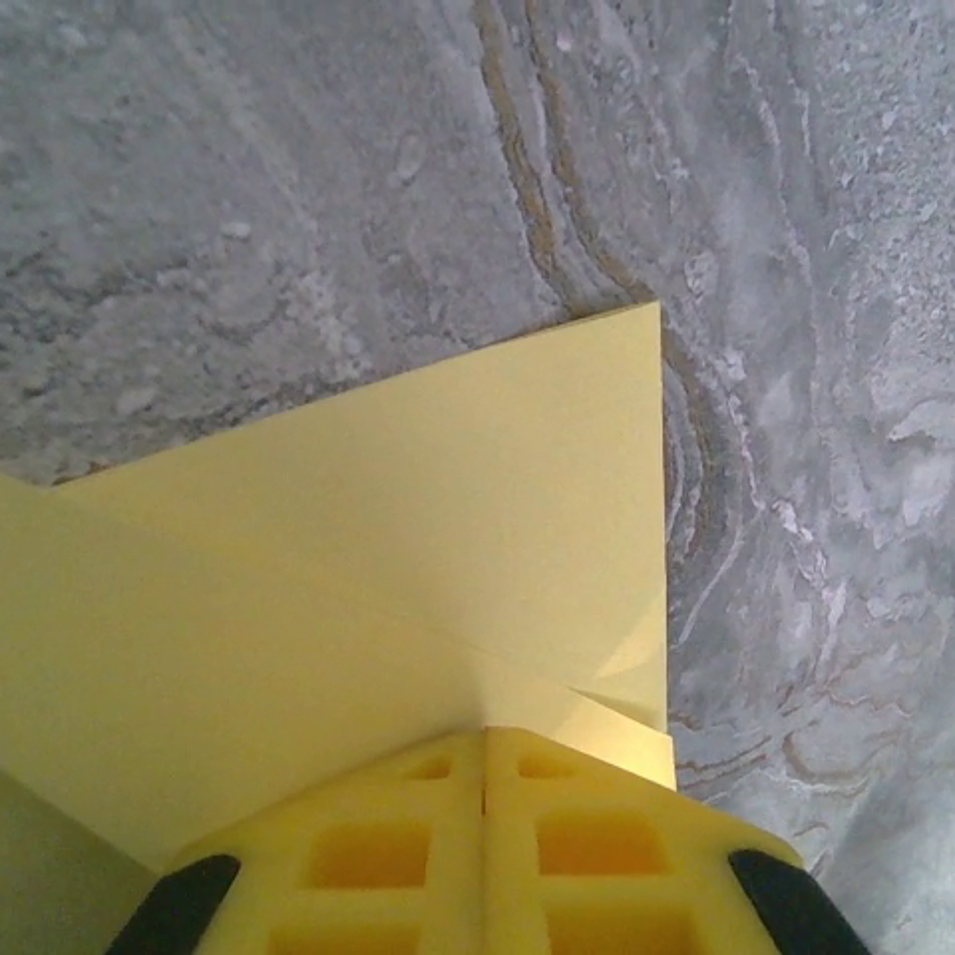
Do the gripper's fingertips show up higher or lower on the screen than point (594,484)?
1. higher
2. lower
2
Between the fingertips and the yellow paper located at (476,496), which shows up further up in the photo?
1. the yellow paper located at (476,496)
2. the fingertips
1
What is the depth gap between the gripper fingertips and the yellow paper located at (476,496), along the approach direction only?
0.8 centimetres
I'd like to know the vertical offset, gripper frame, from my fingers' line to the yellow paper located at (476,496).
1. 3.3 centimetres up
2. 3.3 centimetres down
1
